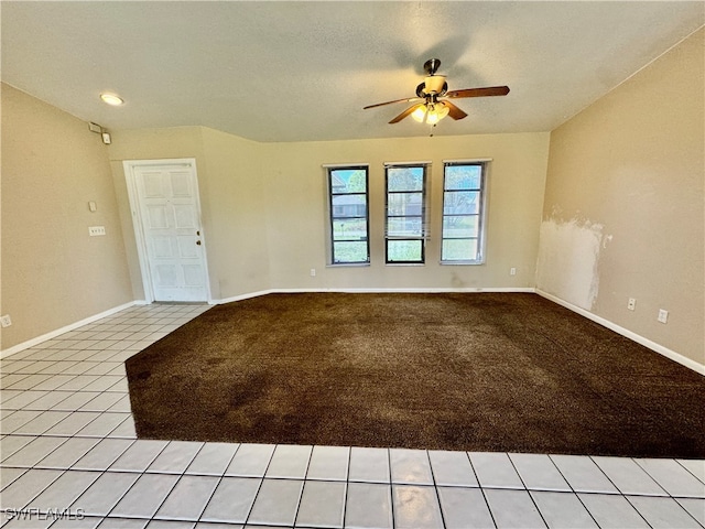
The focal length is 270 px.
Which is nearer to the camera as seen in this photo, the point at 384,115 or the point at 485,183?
the point at 384,115

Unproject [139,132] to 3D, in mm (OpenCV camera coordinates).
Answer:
(-2862, -1767, 3637)

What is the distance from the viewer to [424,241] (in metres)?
4.36

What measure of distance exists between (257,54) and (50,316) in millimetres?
3503

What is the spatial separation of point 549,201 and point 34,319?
6471mm

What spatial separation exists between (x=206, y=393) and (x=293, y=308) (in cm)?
193

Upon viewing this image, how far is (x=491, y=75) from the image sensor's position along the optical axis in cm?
268

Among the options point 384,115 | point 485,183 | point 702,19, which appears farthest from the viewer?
point 485,183

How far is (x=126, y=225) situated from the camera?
12.7ft

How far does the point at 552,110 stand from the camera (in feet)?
10.9

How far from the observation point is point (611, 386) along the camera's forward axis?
6.44ft

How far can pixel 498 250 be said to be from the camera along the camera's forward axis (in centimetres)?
427

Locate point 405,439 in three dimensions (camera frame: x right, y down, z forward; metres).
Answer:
(0.30, 0.98, 1.53)

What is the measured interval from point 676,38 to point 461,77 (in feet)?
5.24

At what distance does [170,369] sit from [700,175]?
4523 mm

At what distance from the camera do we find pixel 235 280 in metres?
4.18

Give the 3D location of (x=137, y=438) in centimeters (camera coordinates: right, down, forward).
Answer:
(-125, 101, 157)

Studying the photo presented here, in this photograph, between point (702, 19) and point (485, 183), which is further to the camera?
point (485, 183)

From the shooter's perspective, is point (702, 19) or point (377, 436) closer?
point (377, 436)

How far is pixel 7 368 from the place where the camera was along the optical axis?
7.70ft

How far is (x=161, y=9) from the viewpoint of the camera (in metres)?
1.93

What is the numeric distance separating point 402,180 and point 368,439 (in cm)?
365

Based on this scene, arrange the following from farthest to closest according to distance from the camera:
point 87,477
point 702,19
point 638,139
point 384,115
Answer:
point 384,115
point 638,139
point 702,19
point 87,477
